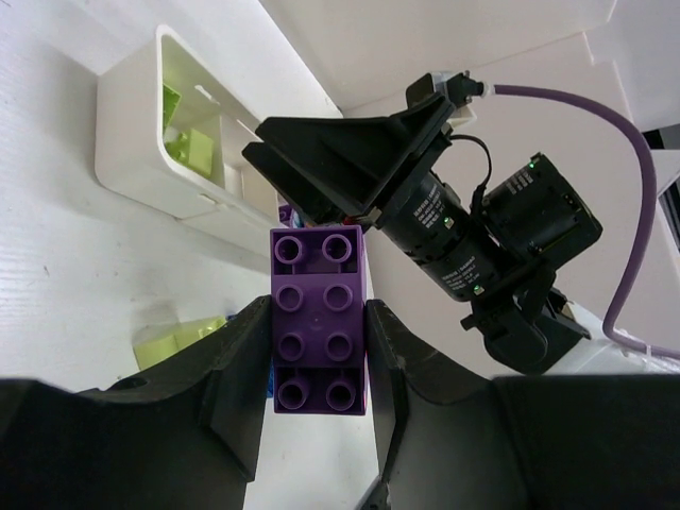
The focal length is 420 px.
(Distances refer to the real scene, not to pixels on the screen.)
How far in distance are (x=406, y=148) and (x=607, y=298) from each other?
2.235 feet

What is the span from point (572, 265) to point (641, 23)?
1.803ft

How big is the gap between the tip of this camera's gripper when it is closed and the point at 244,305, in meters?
0.25

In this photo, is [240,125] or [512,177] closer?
[512,177]

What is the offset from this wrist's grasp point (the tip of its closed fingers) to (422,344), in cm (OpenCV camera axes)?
(2.5, 0.4, -5.1)

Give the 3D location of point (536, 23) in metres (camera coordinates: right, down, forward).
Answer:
(0.363, -0.443, 0.768)

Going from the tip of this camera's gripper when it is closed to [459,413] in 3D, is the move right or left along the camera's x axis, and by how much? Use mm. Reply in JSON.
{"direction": "right", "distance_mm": 19}

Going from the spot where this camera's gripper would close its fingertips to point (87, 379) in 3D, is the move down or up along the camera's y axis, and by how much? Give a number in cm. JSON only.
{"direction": "down", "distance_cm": 4.8}

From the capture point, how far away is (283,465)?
0.39 metres

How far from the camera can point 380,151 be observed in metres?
0.26

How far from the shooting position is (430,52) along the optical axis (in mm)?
802

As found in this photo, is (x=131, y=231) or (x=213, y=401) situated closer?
(x=213, y=401)

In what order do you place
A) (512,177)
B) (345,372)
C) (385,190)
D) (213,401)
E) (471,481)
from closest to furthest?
(471,481) < (213,401) < (345,372) < (385,190) < (512,177)

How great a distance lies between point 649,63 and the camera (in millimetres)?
994

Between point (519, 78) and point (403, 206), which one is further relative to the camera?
point (519, 78)

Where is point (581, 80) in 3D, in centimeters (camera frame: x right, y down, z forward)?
(46.6, -35.1, 79.9)

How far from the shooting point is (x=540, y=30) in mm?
788

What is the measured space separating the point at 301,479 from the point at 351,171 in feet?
1.05

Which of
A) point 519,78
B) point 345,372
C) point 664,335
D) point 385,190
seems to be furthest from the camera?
point 519,78

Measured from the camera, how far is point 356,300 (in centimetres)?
13.7

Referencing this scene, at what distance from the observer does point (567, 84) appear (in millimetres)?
806

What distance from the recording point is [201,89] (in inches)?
11.84

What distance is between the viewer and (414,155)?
259 millimetres

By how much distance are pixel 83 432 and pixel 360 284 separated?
0.10 m

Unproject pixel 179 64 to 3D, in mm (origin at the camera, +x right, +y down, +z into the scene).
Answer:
(-109, -131, 274)

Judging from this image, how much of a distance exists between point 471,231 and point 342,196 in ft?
0.35

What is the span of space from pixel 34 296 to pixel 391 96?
2.805 ft
